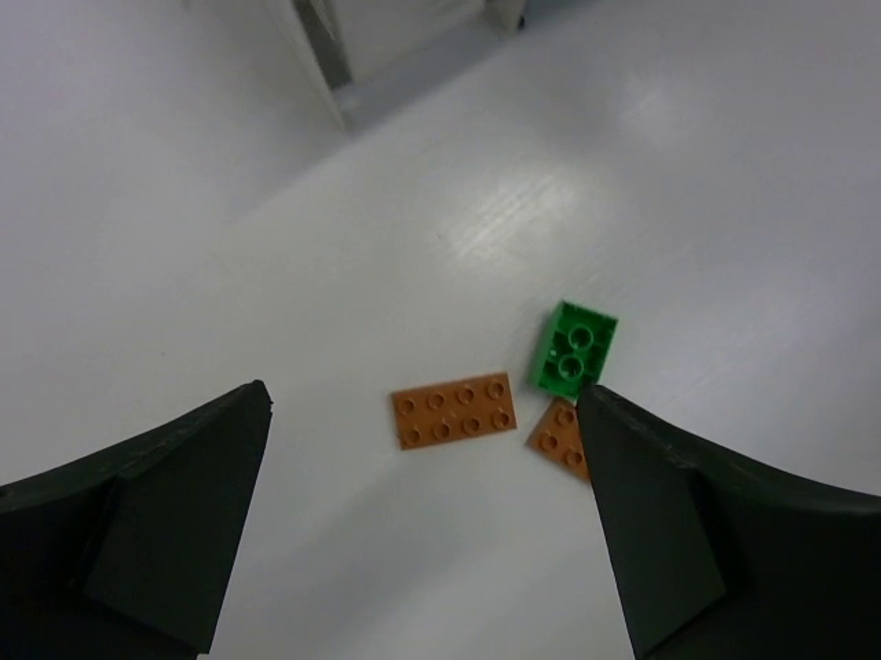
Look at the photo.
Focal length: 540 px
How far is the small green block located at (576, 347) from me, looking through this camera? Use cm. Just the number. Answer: 28.4
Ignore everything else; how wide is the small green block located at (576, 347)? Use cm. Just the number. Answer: 3.7
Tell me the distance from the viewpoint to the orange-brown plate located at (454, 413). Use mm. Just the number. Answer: 290
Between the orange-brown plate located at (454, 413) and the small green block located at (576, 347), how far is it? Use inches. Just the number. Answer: 2.9
